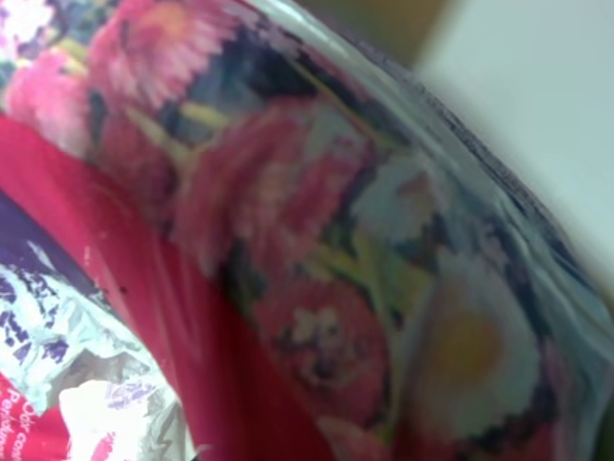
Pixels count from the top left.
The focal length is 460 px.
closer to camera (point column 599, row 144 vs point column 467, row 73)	Point column 599, row 144
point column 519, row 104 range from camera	540 millimetres
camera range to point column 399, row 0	514 millimetres
